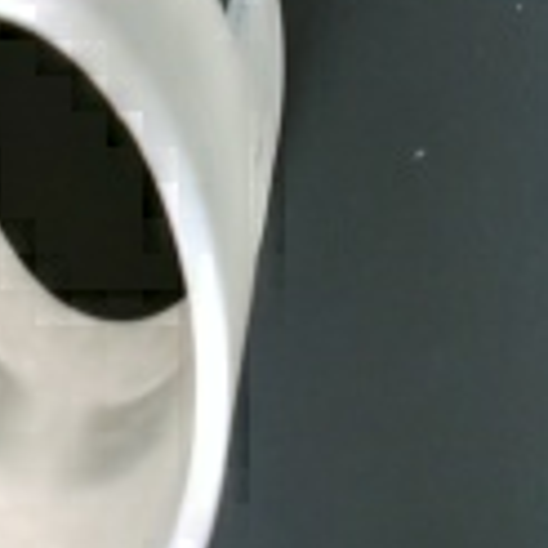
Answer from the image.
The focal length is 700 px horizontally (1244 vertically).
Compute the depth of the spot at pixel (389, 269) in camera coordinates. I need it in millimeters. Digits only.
197
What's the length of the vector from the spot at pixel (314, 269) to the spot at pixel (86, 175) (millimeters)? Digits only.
64
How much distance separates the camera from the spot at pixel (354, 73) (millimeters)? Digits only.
186
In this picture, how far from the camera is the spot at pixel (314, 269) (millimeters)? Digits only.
196
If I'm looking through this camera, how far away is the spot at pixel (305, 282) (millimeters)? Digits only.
196
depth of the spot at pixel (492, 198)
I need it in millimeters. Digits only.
194
